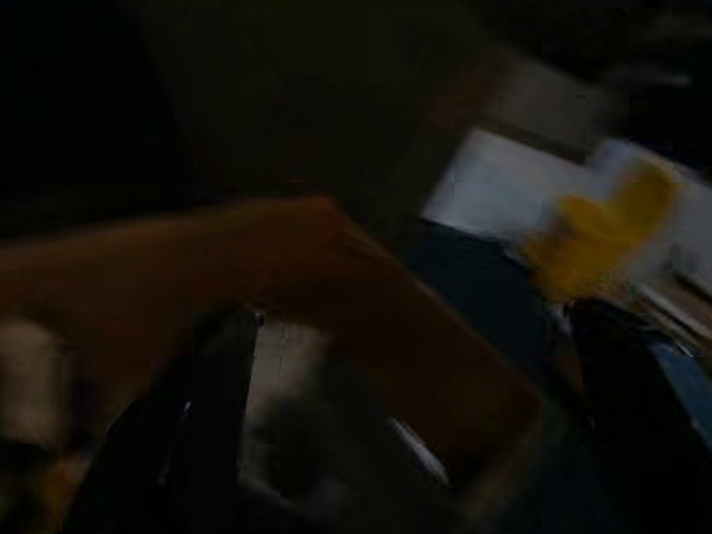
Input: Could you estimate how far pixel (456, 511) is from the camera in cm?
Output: 35.1 cm
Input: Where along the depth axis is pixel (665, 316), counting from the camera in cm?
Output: 133.5 cm
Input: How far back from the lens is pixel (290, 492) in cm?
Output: 31.5 cm
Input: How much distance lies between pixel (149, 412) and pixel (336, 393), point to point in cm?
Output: 29.6 cm
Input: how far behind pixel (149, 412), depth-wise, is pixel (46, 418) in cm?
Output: 28.7 cm
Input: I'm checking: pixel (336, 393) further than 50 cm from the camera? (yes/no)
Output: no
